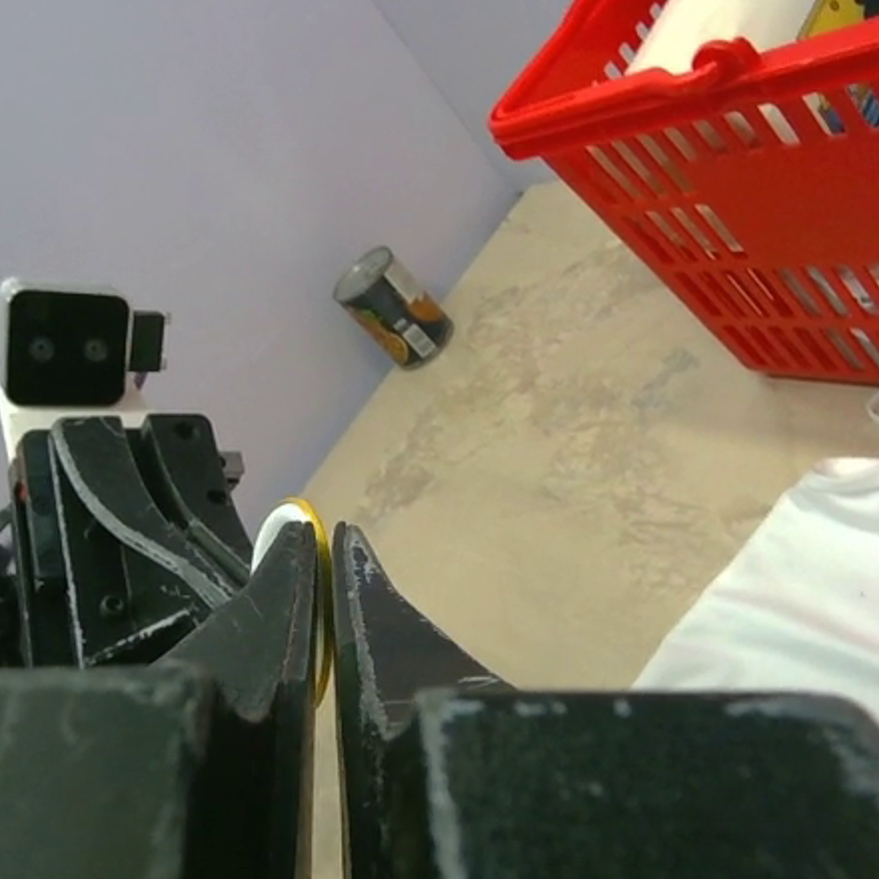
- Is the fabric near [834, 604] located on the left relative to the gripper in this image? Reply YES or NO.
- NO
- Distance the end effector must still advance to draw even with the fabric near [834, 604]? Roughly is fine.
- roughly 10 cm
